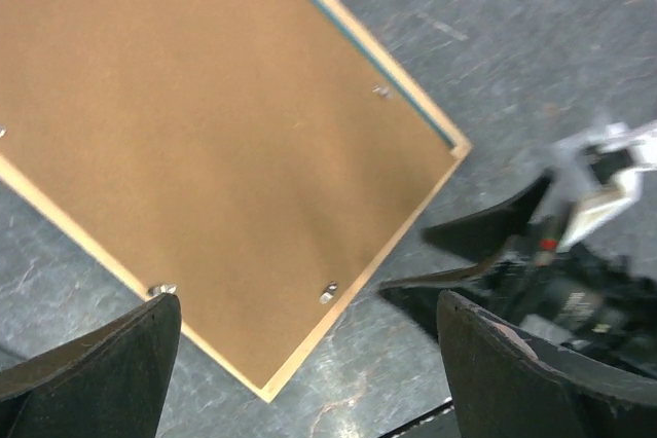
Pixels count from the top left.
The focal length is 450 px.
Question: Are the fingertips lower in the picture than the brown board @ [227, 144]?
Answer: Yes.

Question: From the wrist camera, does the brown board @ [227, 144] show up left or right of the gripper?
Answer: The answer is left.

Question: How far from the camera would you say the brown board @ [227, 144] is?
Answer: Somewhere near 0.398 meters.

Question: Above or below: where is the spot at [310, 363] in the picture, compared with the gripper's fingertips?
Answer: In the picture, the spot at [310, 363] is below the gripper's fingertips.

